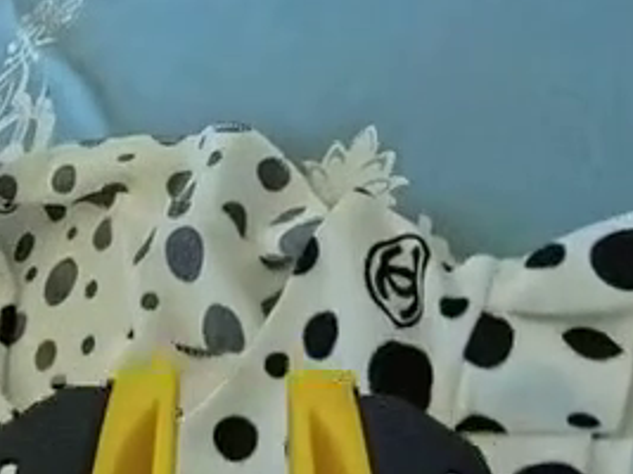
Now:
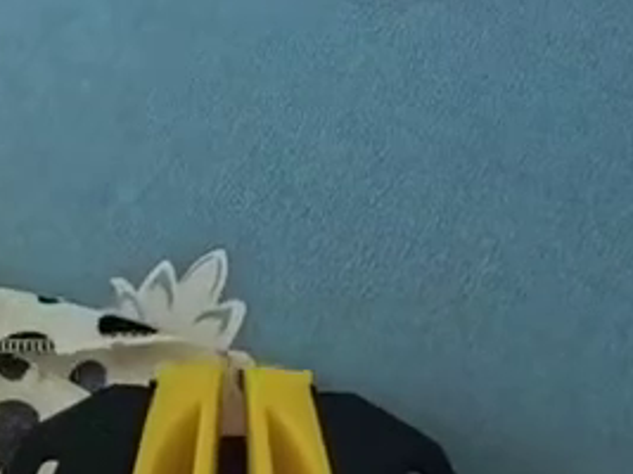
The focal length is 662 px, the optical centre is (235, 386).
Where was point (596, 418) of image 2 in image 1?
out of view
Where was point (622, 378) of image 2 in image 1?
out of view
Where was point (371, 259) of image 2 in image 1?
[472, 105]
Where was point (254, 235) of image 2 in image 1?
[393, 112]
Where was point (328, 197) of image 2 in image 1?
[437, 79]
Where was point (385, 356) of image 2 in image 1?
[492, 154]
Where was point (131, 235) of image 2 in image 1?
[310, 133]
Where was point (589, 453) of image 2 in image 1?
out of view
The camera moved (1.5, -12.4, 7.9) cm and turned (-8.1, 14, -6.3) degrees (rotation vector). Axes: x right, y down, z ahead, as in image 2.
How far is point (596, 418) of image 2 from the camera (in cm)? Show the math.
Same point in image 1: out of view, so can't triangulate
Depth by eye: about 17.6 cm
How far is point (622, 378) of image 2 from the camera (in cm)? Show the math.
Same point in image 1: out of view, so can't triangulate
Depth by eye: about 17.7 cm
